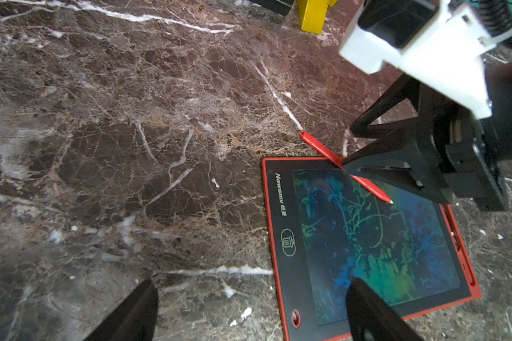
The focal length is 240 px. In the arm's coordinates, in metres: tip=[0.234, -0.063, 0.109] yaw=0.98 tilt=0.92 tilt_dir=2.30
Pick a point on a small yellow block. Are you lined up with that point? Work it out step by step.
Small yellow block: at (317, 5)
Going straight down, the gripper lands at: (209, 280)
Gap right in the picture ≈ 0.108 m
Gap up in the picture ≈ 0.286 m
Picture right, in the arm's axes = (cos(yaw), sin(yaw)) = (cos(0.98), sin(0.98)) = (0.557, 0.830)
Picture up, in the arm's axes = (-sin(yaw), cos(yaw)) = (-0.830, 0.557)
Move = gap right · picture right + gap up · picture up = 0.108 · (0.557, 0.830) + 0.286 · (-0.830, 0.557) = (-0.177, 0.249) m
New position = tip + move = (0.234, -0.063) + (-0.177, 0.249) = (0.057, 0.186) m
Distance to move = √((-0.177)² + 0.249²) = 0.305 m
Lined up (within 0.02 m)? 0.305 ≥ 0.02, so no
